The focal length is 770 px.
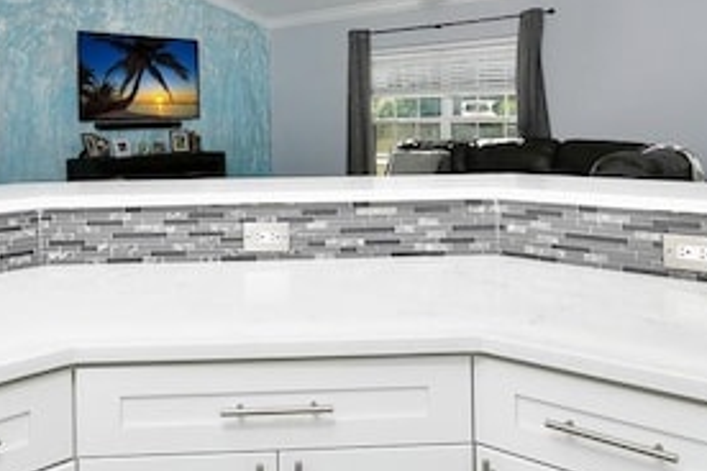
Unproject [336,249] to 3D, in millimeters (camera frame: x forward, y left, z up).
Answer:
(1882, 46, -28)

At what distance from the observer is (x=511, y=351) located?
132 centimetres

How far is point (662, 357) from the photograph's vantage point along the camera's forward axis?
4.11 ft

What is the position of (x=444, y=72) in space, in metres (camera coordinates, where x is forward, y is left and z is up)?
(6.80, -0.78, 1.44)

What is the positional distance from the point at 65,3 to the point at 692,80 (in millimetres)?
4872

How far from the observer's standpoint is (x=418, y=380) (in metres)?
1.36

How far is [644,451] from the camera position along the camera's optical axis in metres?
1.23

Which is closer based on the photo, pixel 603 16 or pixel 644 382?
pixel 644 382

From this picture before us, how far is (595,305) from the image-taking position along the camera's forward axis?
1535mm

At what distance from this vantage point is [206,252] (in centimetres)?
185

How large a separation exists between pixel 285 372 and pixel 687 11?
5.24 m

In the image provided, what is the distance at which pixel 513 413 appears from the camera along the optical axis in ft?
4.43

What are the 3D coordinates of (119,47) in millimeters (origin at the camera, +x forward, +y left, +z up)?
(6469, 2072, 1657)

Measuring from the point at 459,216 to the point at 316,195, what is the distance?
0.36 meters

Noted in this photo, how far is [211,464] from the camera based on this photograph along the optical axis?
1323 millimetres

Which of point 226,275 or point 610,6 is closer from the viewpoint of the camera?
point 226,275

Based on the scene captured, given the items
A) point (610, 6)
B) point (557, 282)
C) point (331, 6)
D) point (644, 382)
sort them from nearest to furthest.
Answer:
point (644, 382) → point (557, 282) → point (610, 6) → point (331, 6)

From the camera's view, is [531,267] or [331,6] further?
[331,6]

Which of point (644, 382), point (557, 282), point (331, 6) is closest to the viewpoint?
point (644, 382)

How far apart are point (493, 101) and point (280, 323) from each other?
5.55 metres

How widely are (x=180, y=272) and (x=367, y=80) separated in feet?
18.5

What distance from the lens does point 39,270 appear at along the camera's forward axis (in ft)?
5.85

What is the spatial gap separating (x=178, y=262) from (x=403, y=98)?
5.49 m
